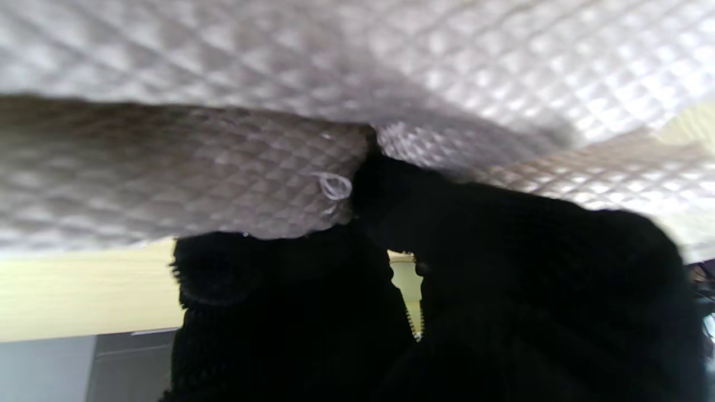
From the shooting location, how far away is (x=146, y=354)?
46.2cm

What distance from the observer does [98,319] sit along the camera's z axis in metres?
0.289

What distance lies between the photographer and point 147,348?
46.6 cm

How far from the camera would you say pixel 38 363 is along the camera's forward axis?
416 millimetres

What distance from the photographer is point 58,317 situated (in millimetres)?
263

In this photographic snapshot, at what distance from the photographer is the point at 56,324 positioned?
28.8 cm

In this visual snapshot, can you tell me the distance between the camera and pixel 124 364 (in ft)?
1.467
